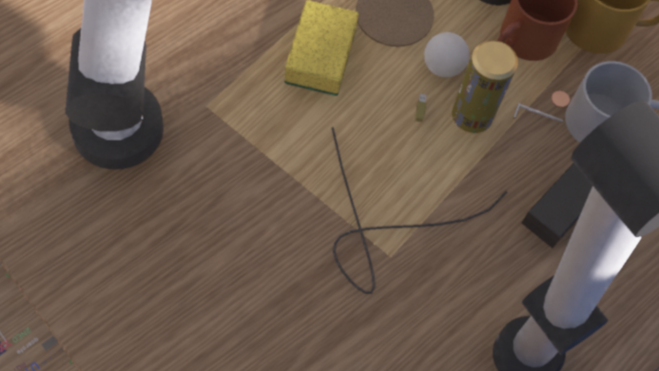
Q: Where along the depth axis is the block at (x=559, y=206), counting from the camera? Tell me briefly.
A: About 1.17 metres from the camera.
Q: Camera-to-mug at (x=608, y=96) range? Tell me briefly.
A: The mug at (x=608, y=96) sits about 1.28 metres away.
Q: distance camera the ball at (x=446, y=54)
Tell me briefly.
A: 1.24 metres.
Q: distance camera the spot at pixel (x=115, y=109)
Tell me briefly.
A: Around 1.08 metres.
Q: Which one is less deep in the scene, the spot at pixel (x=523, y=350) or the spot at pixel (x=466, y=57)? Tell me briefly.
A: Closer: the spot at pixel (x=523, y=350)
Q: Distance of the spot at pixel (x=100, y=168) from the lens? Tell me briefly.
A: Around 1.19 metres.
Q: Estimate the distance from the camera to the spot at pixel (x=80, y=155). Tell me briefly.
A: I'd say 1.19 metres.
